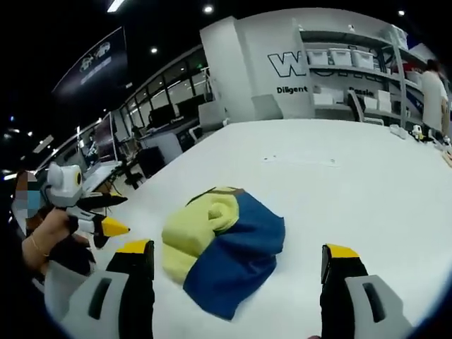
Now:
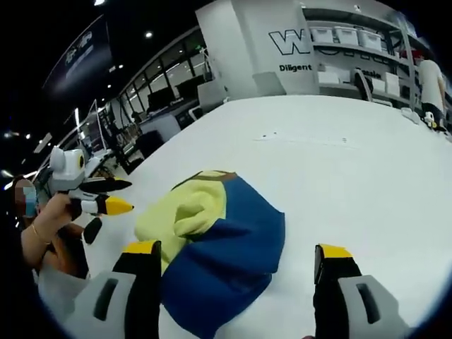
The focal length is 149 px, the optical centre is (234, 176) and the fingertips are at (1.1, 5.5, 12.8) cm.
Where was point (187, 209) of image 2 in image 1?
[212, 213]
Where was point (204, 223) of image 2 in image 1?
[228, 222]
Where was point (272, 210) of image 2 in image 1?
[273, 216]
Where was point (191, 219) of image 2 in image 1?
[218, 219]
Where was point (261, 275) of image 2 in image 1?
[270, 257]
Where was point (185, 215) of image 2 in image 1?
[212, 217]
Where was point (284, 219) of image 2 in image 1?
[283, 221]
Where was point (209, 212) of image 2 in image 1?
[227, 217]
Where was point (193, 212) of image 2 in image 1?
[215, 216]
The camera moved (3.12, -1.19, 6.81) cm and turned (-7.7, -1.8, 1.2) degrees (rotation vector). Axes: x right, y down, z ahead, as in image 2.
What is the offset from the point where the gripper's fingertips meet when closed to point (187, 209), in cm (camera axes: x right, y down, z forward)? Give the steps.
Match in image 1: (212, 213)
Lens distortion: small
Corrected for the turn = (212, 213) rotated by (7.7, 1.8, -1.2) degrees = (218, 193)
Shift in x = 218 - 187 = 31 px
Pixels from centre = 218 - 234 = -16 px
Depth = (focal length * move right - pixels from centre * move ahead) / shift = (149 * 3.12 - (-16) * 6.81) / 31 = (464.88 - (-108.96)) / 31 = 573.84 / 31 = 18.5 cm
Right of the camera: about -6.1 cm
Down from the camera: about 4.3 cm
Offset = (right, down, depth) - fingertips = (-6.1, 4.3, 18.5) - (1.1, 5.5, 12.8) = (-7.2, -1.2, 5.7) cm
Would closing now pinch that exact spot? no
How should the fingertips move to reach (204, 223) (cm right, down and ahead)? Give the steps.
Match in image 1: (228, 222)
Lens distortion: small
Corrected for the turn = (228, 222) rotated by (7.7, 1.8, -1.2) degrees = (234, 201)
Shift in x = 234 - 204 = 30 px
Pixels from centre = 234 - 234 = 0 px
Depth = (focal length * move right - pixels from centre * move ahead) / shift = (149 * 3.12 - 0 * 6.81) / 30 = (464.88 - 0) / 30 = 464.88 / 30 = 15.5 cm
Right of the camera: about -3.3 cm
Down from the camera: about 5.1 cm
Offset = (right, down, depth) - fingertips = (-3.3, 5.1, 15.5) - (1.1, 5.5, 12.8) = (-4.4, -0.4, 2.7) cm
Would closing now pinch that exact spot? no
